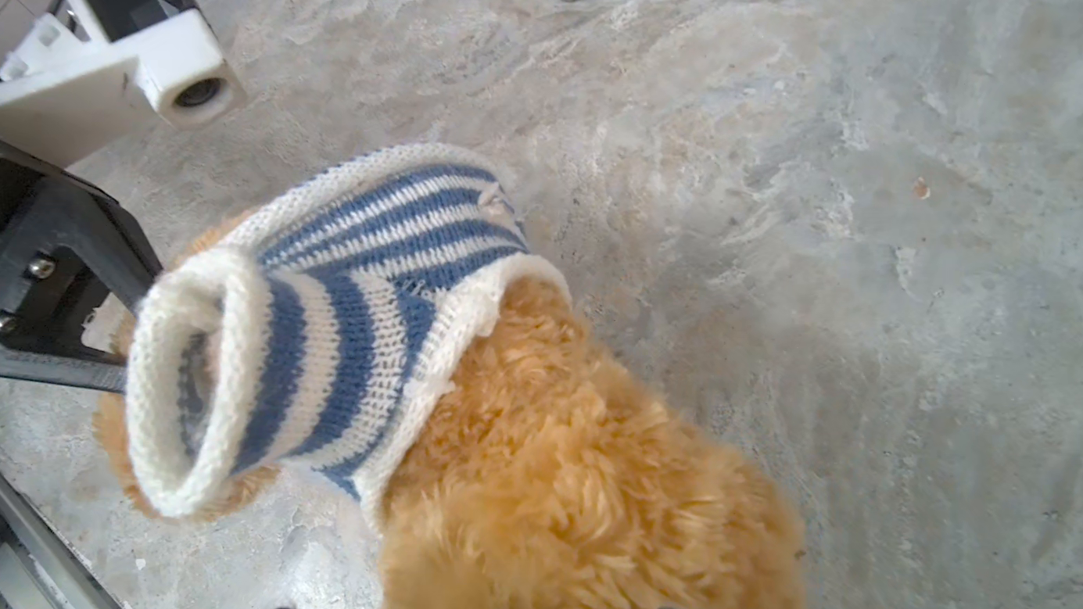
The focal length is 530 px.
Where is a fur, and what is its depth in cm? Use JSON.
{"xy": [567, 513], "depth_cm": 9.4}
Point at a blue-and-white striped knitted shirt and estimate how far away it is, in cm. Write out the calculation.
Location: (332, 308)
Edge pixels: (243, 222), (402, 455)
Size in pixels = sqrt((402 - 243)^2 + (455 - 222)^2) = 282 px
Real size ≈ 6.7 cm
Depth = focal length * real size / size in pixels = 530 * 6.7 / 282 = 12.6 cm
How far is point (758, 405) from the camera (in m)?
0.259
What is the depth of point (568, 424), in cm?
10.5
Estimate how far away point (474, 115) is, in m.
0.374
